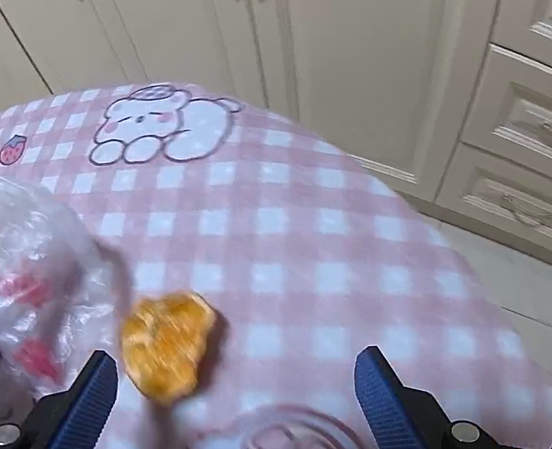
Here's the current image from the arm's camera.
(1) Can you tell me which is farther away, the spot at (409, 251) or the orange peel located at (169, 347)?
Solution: the spot at (409, 251)
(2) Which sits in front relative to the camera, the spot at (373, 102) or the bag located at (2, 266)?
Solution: the bag located at (2, 266)
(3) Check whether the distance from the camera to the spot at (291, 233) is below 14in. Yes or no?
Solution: yes
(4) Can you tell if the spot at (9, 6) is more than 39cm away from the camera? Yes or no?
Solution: yes
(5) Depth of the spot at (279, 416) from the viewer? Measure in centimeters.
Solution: 12.3cm
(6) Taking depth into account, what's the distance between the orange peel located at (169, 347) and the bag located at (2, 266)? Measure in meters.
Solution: 0.069m
